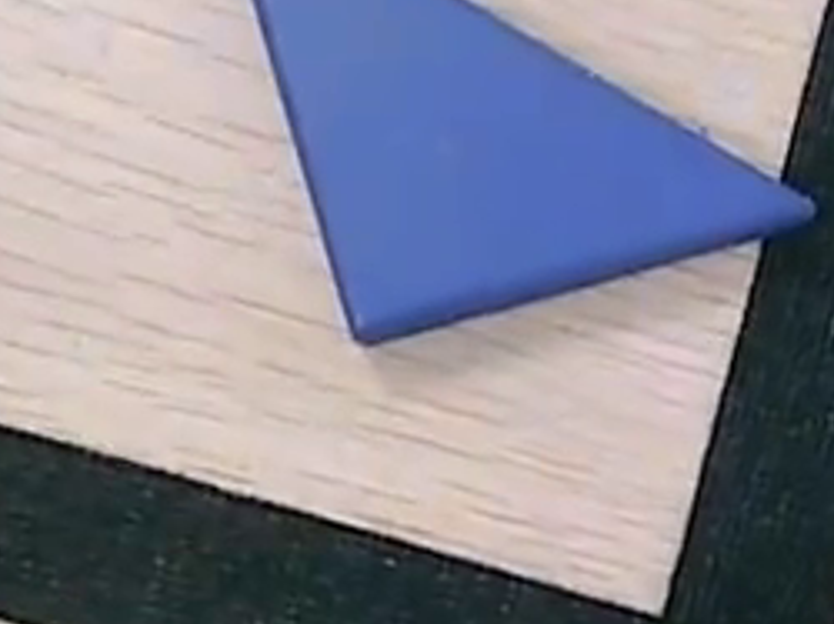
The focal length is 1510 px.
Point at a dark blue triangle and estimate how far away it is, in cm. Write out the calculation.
Location: (465, 135)
Edge pixels: (349, 328), (521, 31)
Apparent size = sqrt((521 - 349)^2 + (328 - 31)^2) = 343 px
True size: about 3.3 cm
Distance = focal length * true size / apparent size = 1510 * 3.3 / 343 = 14.5 cm
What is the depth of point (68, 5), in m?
0.15
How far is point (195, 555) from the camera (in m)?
0.15
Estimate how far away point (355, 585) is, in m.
0.15
